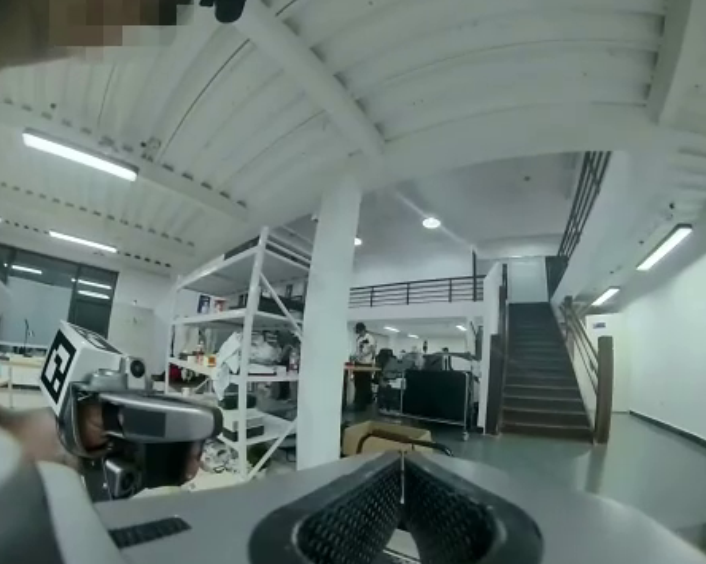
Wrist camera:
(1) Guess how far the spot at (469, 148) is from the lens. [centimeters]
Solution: Approx. 154.1 cm
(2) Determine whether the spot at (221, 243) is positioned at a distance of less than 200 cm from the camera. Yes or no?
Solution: No
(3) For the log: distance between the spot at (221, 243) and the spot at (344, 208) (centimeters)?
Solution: Approx. 246.5 cm
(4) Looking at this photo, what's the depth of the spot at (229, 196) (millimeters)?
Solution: Approx. 2855 mm
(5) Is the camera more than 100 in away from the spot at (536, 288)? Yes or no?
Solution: Yes
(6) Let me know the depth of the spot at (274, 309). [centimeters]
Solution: Approx. 217.0 cm
